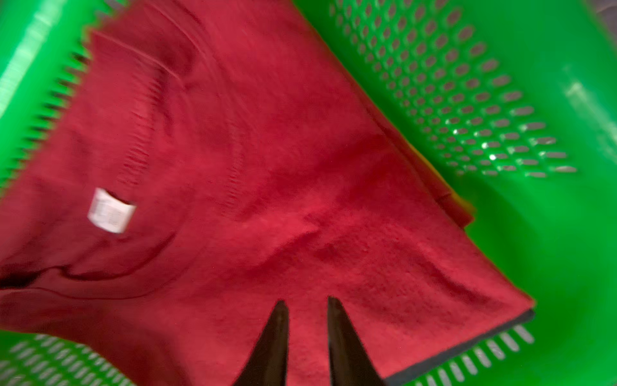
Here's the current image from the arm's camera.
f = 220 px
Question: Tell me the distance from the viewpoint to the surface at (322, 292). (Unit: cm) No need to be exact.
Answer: It's roughly 14 centimetres from the lens.

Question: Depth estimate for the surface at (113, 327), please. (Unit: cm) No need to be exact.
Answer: Approximately 18 centimetres.

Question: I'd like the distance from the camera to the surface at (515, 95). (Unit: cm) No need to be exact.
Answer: Approximately 9 centimetres.

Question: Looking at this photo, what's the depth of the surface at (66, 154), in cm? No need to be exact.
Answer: Somewhere near 14 centimetres.

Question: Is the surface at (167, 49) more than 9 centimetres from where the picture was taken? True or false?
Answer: True.

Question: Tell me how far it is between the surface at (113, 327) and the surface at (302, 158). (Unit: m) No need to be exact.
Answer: I get 0.21 metres.

